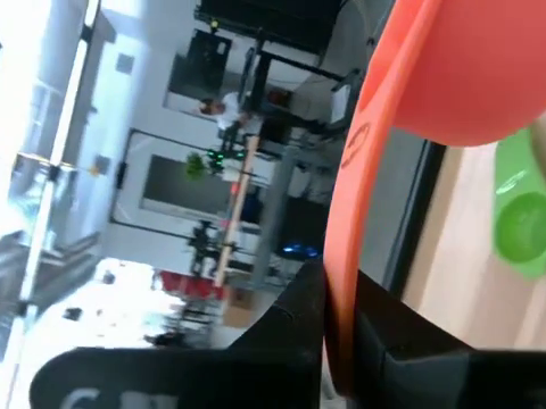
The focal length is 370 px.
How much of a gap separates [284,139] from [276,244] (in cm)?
116.8

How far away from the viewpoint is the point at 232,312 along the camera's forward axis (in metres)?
3.481

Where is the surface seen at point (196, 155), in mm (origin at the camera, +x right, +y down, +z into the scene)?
(-809, -523, 3960)

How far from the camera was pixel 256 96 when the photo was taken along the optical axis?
3187 mm

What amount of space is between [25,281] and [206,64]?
268.6 centimetres

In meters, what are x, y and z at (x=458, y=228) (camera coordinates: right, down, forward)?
(0.169, 0.022, 0.326)

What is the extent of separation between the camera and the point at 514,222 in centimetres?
25.0

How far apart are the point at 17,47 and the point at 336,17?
3.104 metres

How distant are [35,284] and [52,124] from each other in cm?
158.4

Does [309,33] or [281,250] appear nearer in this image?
[281,250]

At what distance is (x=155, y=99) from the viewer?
391.3cm

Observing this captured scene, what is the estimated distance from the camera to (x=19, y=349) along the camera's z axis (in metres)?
3.466

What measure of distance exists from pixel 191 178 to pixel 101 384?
159.37 inches

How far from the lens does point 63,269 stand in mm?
3884

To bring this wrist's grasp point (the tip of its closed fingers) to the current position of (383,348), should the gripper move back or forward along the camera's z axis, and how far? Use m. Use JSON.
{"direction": "back", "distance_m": 0.050}

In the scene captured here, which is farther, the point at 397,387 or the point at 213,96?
the point at 213,96

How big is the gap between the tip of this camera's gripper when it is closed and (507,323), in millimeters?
218

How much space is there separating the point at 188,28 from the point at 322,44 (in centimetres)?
142.9

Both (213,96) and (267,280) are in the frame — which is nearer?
(267,280)

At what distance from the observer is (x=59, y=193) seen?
12.372 ft

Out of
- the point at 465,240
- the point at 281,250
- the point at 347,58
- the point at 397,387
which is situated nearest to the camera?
the point at 397,387

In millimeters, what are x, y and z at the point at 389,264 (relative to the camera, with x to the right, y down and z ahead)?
(127, 65, 396)

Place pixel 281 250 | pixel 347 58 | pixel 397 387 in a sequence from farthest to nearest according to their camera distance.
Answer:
pixel 347 58 > pixel 281 250 > pixel 397 387

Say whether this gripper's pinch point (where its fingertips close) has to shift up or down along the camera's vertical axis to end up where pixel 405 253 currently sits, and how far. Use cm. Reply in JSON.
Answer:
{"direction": "down", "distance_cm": 3.2}

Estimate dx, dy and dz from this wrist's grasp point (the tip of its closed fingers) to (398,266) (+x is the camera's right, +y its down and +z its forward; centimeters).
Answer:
(11.8, 4.5, 27.4)

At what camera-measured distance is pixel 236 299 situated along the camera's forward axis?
3.489 m

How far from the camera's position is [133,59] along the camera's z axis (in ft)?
12.676
